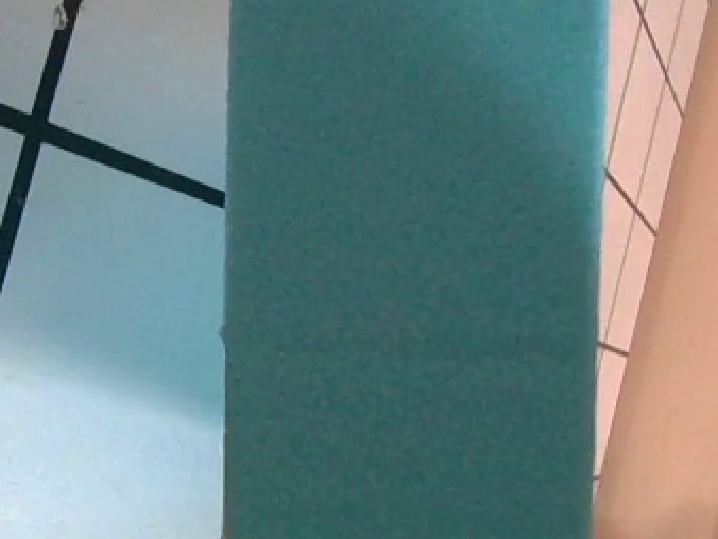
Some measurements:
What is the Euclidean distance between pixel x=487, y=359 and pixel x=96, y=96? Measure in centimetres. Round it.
Approximately 13 cm
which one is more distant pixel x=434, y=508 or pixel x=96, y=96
Pixel x=96, y=96
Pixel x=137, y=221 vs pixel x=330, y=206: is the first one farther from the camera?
Yes
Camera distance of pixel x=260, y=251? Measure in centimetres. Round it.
Approximately 6 cm
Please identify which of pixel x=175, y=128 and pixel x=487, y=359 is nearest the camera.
Pixel x=487, y=359
